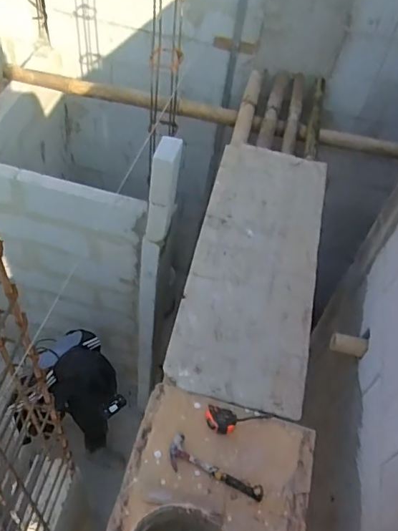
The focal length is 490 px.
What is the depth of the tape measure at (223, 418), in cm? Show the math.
Edges: (205, 413), (236, 424)
Real size parallel to the image plane ≈ 9.2 cm
Size in the image = √((236 - 205)² + (424 - 413)²) = 33 px
Depth = focal length × real size / size in the image = 490 × 9.2 / 33 = 136.6 cm
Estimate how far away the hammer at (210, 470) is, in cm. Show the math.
Edges: (170, 444), (260, 502)
Real size parallel to the image plane ≈ 27.8 cm
Size in the image = √((260 - 170)² + (502 - 444)²) = 107 px
Depth = focal length × real size / size in the image = 490 × 27.8 / 107 = 127.3 cm
